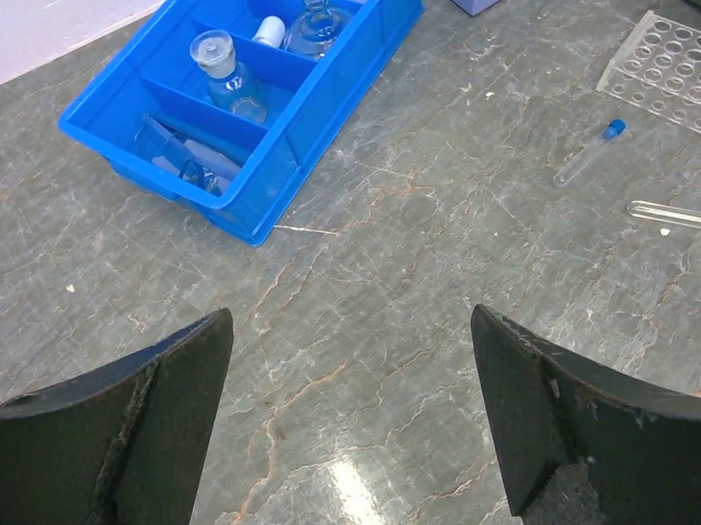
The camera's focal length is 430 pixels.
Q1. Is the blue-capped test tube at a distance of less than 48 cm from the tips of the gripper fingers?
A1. Yes.

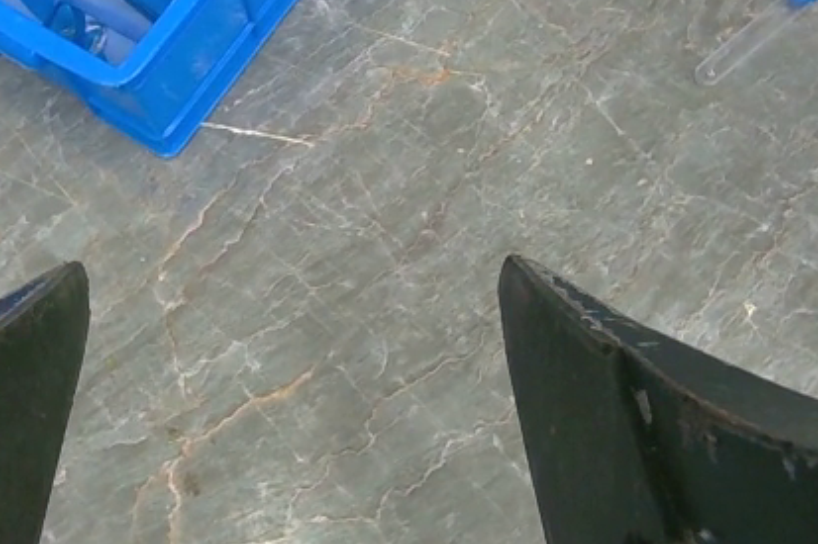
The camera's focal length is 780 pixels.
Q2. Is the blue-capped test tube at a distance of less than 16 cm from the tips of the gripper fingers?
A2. No.

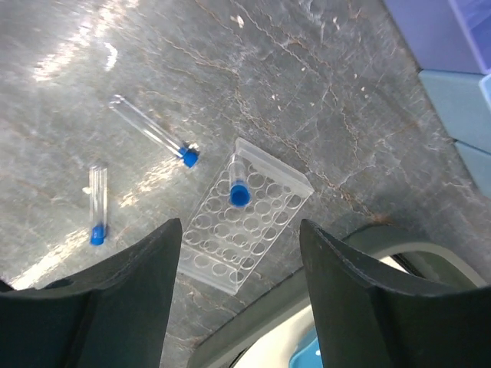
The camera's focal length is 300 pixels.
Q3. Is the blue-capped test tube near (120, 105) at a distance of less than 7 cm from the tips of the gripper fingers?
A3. No.

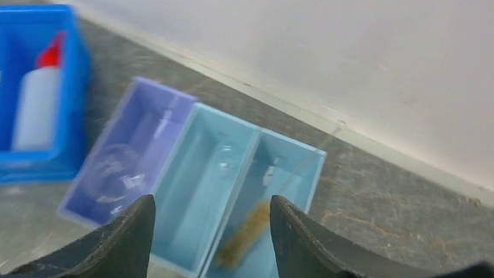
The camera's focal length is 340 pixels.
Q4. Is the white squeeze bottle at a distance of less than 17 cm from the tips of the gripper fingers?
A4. No.

